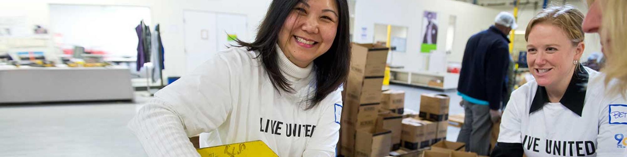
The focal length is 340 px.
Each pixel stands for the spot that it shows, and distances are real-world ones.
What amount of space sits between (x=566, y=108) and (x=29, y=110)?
6503 mm

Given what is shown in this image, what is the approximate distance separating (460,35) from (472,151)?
10.0 m

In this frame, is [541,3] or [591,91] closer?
[591,91]

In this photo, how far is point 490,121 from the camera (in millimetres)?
3113

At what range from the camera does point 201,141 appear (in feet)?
3.84

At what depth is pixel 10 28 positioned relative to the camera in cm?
644

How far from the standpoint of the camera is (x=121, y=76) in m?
5.98

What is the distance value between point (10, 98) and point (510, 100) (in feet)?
22.8

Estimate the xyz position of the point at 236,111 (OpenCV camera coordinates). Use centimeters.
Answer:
(-22, 10, 99)

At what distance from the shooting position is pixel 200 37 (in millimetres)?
7629

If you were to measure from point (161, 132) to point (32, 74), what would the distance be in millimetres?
6251

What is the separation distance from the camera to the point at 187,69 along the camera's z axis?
773cm

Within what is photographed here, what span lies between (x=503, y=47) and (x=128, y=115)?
496 centimetres

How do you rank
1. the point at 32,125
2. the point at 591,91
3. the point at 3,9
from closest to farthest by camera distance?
the point at 591,91, the point at 32,125, the point at 3,9

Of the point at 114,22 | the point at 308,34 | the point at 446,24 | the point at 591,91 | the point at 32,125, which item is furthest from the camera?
the point at 446,24

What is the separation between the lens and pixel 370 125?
10.4 ft

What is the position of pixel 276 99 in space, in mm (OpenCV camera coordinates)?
(-114, 63, 1062)

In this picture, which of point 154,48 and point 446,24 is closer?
point 154,48

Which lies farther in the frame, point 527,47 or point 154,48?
point 154,48

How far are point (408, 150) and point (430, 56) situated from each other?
8.74 meters

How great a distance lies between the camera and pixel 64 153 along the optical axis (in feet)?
11.1

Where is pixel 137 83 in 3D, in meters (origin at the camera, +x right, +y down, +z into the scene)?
(-4.04, 0.13, 7.89)

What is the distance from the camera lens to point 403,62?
10953 millimetres
